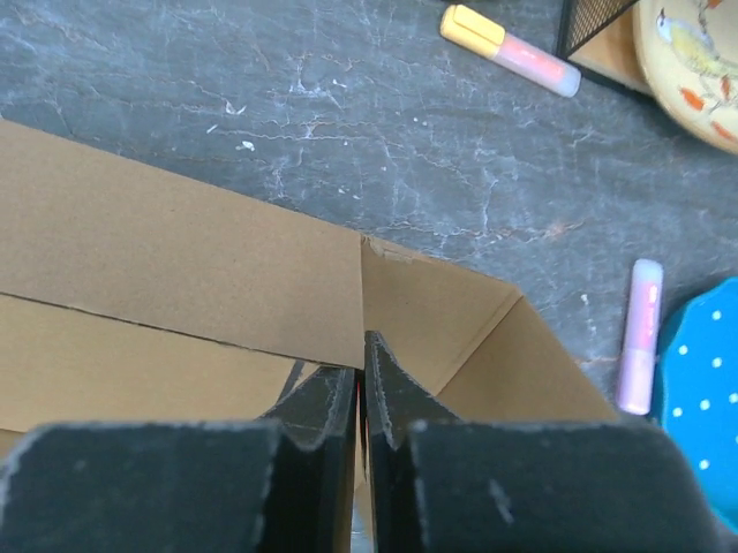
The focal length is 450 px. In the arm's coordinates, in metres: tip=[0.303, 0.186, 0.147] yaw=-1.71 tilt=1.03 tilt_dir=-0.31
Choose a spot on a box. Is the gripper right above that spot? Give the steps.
Box: at (165, 296)
Spot straight below the gripper: (303, 341)
Offset right in the image ~ -0.055 m
Offset up in the image ~ 0.010 m
Image right, in the arm's axes = (cos(yaw), sin(yaw)) = (cos(-1.71), sin(-1.71)) = (-0.139, -0.990)
Image up, in the arm's axes = (-sin(yaw), cos(yaw)) = (0.990, -0.139)
Move = offset right * image right + offset up * image up = -0.055 * (-0.139, -0.990) + 0.010 * (0.990, -0.139) = (0.018, 0.053) m
Target = tip + move = (0.303, 0.186) + (0.018, 0.053) = (0.321, 0.239) m
Length of the move = sqrt(0.018**2 + 0.053**2) = 0.056 m
Lined up (within 0.02 m)? 0.056 >= 0.02, so no
